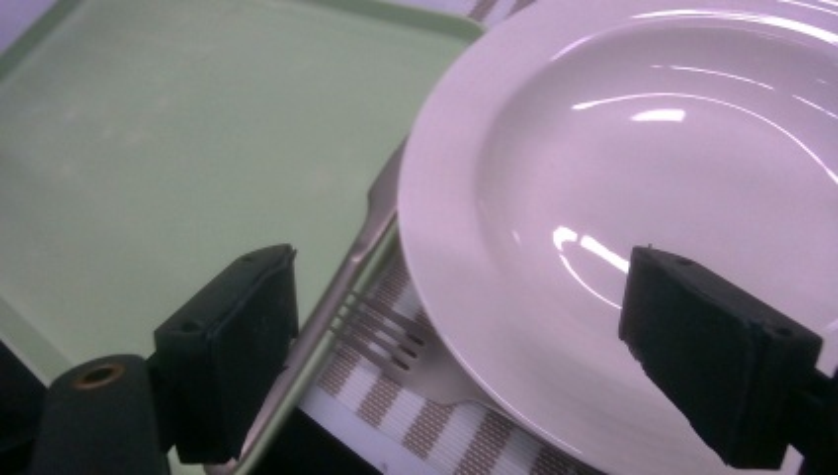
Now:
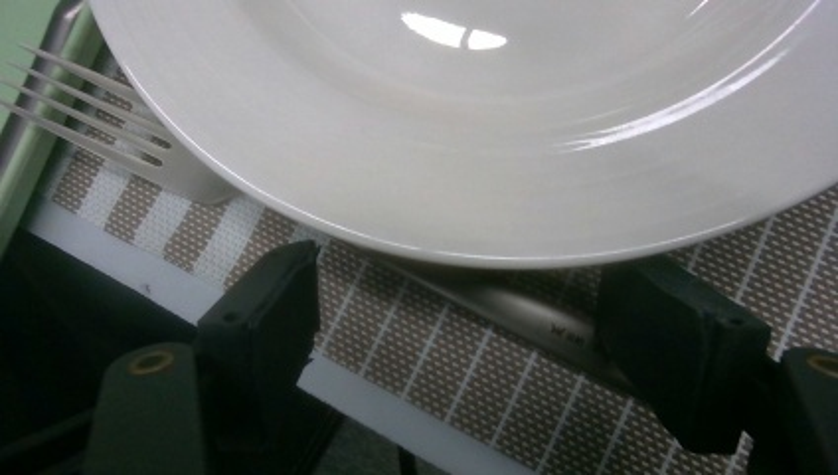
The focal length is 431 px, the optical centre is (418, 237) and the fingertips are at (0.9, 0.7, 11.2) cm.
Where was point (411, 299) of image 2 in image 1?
out of view
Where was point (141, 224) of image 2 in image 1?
[386, 413]
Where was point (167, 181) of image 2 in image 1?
[410, 382]
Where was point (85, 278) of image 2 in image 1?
[330, 448]
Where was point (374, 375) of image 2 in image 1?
out of view
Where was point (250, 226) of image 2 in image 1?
[473, 426]
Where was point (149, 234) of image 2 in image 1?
[392, 422]
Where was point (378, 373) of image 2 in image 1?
out of view
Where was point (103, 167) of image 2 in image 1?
[359, 363]
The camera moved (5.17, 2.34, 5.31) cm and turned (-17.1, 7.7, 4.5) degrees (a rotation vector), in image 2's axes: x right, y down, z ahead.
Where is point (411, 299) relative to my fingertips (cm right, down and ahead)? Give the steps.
Same point in image 1: out of view, so can't triangulate
Depth by eye ≈ 11.8 cm
Right of the camera = (x − centre x) × depth ÷ focal length = (411 − 418) × 11.8 ÷ 431 = -0.2 cm
Down from the camera = (y − centre y) × depth ÷ focal length = (299 − 237) × 11.8 ÷ 431 = 1.7 cm
Offset = (right, down, depth) − fingertips = (-0.2, 1.7, 11.8) − (0.9, 0.7, 11.2) = (-1.1, 1.0, 0.6) cm
Is that point where the fingertips would close? maybe
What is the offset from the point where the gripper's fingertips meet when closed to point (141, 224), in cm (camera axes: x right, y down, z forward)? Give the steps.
Same point in image 1: (386, 413)
Lens distortion: small
With the camera's turn undone = (386, 413) rotated by (17.1, -7.7, -4.5) degrees = (339, 281)
Parallax in x = 339 − 141 = 198 px
Pixels from centre = 339 − 418 = -79 px
Depth = (focal length × move right − pixels from centre × move ahead) ÷ parallax = (431 × 5.17 − (-79) × 5.31) ÷ 198 = (2228.27 − (-419.49)) ÷ 198 = 2647.76 ÷ 198 = 13.4 cm
Right of the camera = (x − centre x) × depth ÷ focal length = (141 − 418) × 13.4 ÷ 431 = -8.6 cm
Down from the camera = (y − centre y) × depth ÷ focal length = (224 − 237) × 13.4 ÷ 431 = -0.4 cm
Offset = (right, down, depth) − fingertips = (-8.6, -0.4, 13.4) − (0.9, 0.7, 11.2) = (-9.5, -1.1, 2.2) cm
Is that point where the fingertips would close? no
